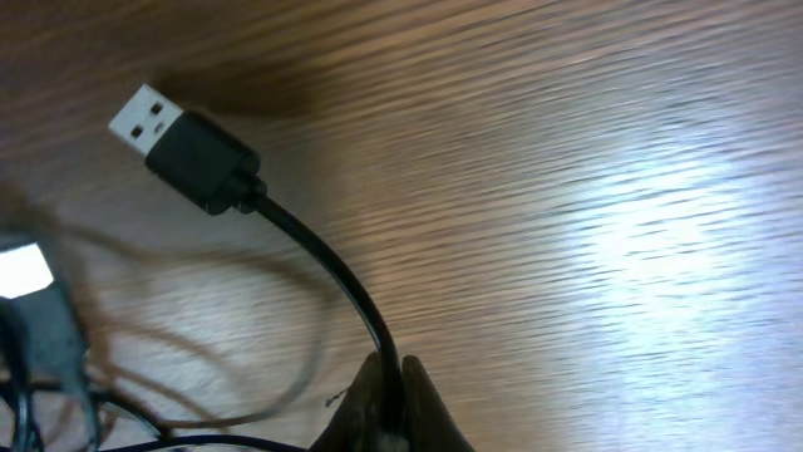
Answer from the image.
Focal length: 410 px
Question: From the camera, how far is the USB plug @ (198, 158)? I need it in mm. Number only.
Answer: 79

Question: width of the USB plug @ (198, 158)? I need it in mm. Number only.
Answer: 15

